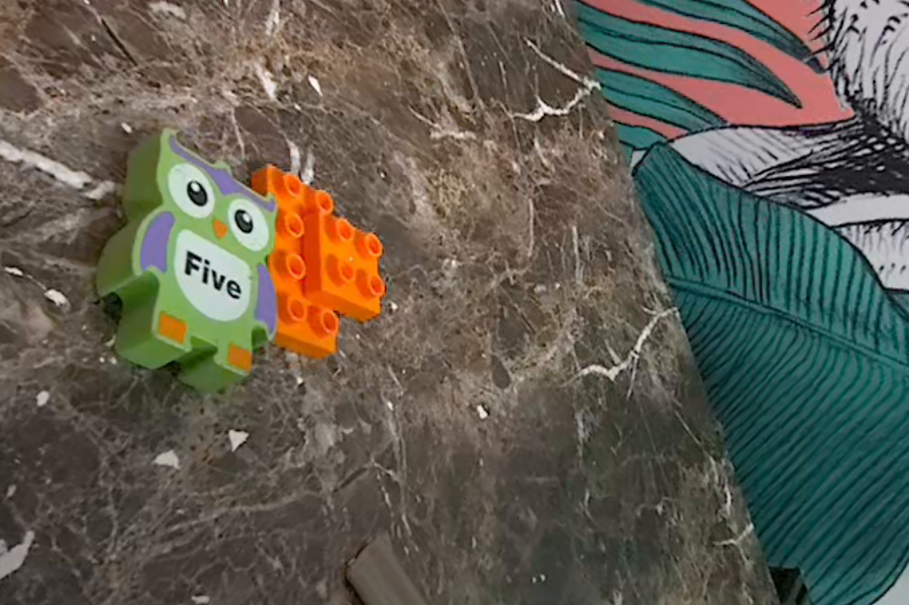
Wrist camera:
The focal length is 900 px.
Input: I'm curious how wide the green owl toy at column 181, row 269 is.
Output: 5.2 cm.
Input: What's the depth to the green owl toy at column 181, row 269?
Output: 27.5 cm.
